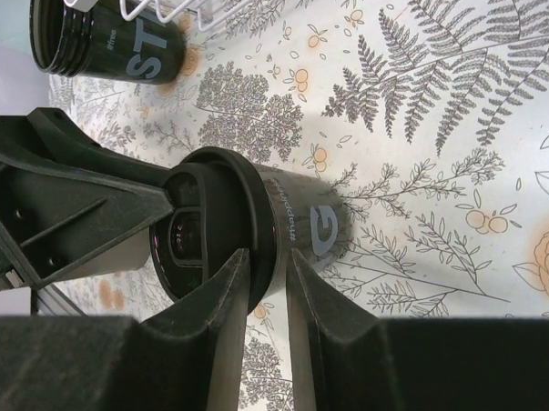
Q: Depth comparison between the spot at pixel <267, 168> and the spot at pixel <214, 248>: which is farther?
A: the spot at pixel <267, 168>
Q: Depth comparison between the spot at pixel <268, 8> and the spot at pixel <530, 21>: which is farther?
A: the spot at pixel <268, 8>
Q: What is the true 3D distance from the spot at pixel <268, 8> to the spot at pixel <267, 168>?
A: roughly 15.0 cm
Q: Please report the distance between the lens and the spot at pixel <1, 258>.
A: roughly 18.6 cm
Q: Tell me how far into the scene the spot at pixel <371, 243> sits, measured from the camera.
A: roughly 22.5 cm
